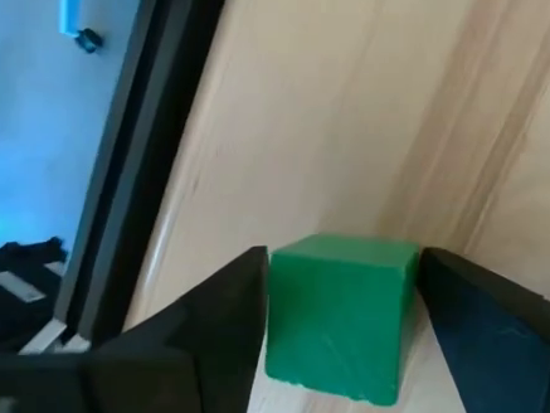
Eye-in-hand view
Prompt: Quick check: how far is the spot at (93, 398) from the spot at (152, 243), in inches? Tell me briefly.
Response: Straight-line distance, the spot at (93, 398) to the spot at (152, 243): 4.2 in.

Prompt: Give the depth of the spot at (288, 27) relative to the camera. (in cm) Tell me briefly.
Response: In camera coordinates, the spot at (288, 27) has a depth of 11.1 cm.

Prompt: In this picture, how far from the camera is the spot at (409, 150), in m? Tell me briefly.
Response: The distance from the camera to the spot at (409, 150) is 0.099 m.

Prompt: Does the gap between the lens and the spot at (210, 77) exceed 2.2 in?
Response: yes

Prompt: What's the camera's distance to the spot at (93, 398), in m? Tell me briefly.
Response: Seen from the camera, the spot at (93, 398) lies at a depth of 0.039 m.

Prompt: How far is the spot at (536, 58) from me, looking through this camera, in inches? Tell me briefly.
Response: The spot at (536, 58) sits 3.3 in from the camera.

